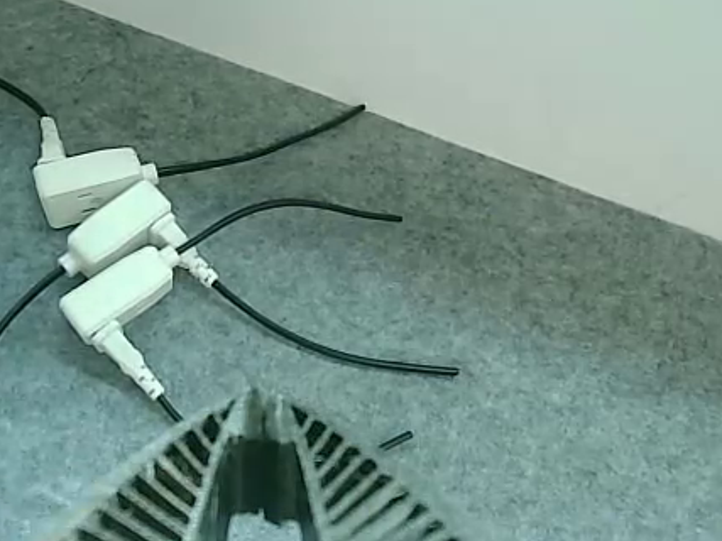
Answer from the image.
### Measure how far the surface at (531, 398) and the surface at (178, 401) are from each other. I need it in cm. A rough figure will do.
They're about 17 centimeters apart.

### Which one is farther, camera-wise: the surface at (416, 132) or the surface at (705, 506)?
The surface at (416, 132) lies farther out.

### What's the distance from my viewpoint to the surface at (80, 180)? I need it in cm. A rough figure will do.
Close to 35 centimeters.

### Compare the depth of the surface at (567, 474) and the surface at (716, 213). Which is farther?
The surface at (716, 213) is farther.

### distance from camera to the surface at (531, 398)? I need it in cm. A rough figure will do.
Maybe 38 centimeters.

